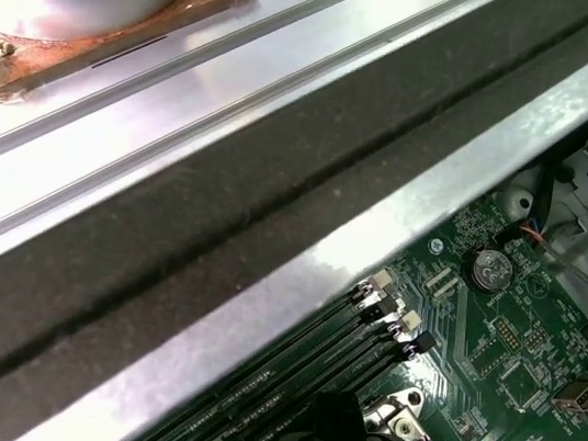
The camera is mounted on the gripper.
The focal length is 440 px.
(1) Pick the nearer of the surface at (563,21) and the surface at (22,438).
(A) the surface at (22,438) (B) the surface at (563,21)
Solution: (A) the surface at (22,438)
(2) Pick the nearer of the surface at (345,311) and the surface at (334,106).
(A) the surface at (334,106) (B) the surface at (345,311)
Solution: (A) the surface at (334,106)
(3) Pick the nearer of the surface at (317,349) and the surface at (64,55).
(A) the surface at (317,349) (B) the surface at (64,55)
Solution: (A) the surface at (317,349)
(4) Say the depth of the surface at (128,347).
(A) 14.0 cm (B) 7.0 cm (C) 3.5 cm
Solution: (C) 3.5 cm
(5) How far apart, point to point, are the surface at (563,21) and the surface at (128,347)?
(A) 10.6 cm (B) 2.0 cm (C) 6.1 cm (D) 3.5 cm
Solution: (C) 6.1 cm
